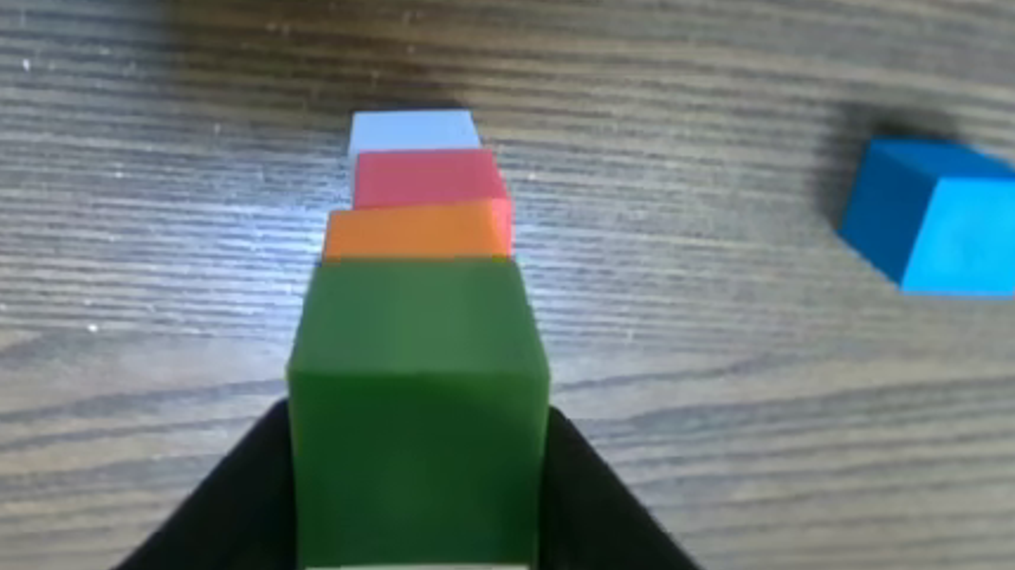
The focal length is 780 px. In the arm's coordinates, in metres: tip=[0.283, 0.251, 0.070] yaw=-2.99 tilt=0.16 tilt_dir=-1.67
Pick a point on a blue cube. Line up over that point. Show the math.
Blue cube: pixel (949, 216)
Where the gripper would land: (415, 446)
Gap right in the picture ≈ 0.112 m
Gap up in the picture ≈ 0.010 m
Picture right, in the arm's axes = (cos(yaw), sin(yaw)) = (cos(-2.99), sin(-2.99)) = (-0.989, -0.151)
Picture up, in the arm's axes = (-sin(yaw), cos(yaw)) = (0.151, -0.989)
Move = gap right · picture right + gap up · picture up = 0.112 · (-0.989, -0.151) + 0.010 · (0.151, -0.989) = (-0.109, -0.027) m
Target = tip + move = (0.283, 0.251) + (-0.109, -0.027) = (0.174, 0.224) m
Distance to move = √((-0.109)² + (-0.027)²) = 0.112 m
Lined up before the move (within 0.02 m)? 0.112 ≥ 0.02, so no
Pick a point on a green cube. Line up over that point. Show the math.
Green cube: pixel (417, 403)
Where the gripper would land: (415, 446)
Gap right in the picture ≈ -0.001 m
Gap up in the picture ≈ 0.016 m
Picture right, in the arm's axes = (cos(yaw), sin(yaw)) = (cos(-2.99), sin(-2.99)) = (-0.989, -0.151)
Picture up, in the arm's axes = (-sin(yaw), cos(yaw)) = (0.151, -0.989)
Move = gap right · picture right + gap up · picture up = -0.001 · (-0.989, -0.151) + 0.016 · (0.151, -0.989) = (0.003, -0.016) m
Target = tip + move = (0.283, 0.251) + (0.003, -0.016) = (0.286, 0.235) m
Distance to move = √(0.003² + (-0.016)²) = 0.016 m
Lined up before the move (within 0.02 m)? 0.016 < 0.02, so yes
